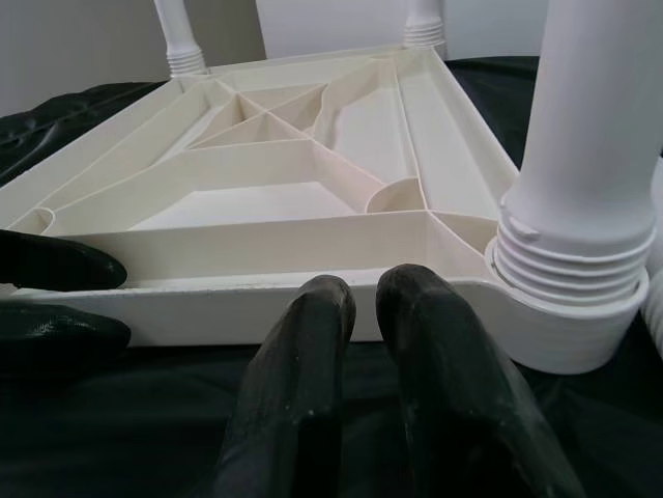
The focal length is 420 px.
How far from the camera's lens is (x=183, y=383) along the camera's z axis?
155 mm

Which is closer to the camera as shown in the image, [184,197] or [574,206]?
[574,206]

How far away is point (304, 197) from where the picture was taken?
24.9 cm

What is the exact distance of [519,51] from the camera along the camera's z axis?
470mm

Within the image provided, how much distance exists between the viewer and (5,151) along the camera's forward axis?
43.7 centimetres

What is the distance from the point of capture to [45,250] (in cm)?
17.5

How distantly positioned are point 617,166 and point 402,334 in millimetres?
75

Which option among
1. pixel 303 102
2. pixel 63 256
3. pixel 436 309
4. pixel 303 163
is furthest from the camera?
pixel 303 102

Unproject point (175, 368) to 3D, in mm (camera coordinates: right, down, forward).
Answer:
(-60, 48, 161)

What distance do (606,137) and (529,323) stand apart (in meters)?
0.059

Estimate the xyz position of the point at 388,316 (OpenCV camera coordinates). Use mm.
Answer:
(12, 15, 90)

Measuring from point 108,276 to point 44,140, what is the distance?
1.266 ft

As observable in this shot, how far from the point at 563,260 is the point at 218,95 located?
1.478 ft

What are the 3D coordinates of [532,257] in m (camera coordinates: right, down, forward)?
(0.061, 0.004, 0.126)

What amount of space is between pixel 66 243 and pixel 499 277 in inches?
6.84

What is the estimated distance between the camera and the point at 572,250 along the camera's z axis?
0.119 m

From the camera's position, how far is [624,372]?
13.7 cm

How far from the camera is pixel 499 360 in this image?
64mm

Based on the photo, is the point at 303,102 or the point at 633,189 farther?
the point at 303,102

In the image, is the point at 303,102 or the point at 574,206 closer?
the point at 574,206

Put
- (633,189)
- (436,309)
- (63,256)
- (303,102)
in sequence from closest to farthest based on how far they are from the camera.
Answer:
(436,309)
(633,189)
(63,256)
(303,102)

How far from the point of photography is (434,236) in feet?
0.538

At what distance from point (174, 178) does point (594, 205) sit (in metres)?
0.228
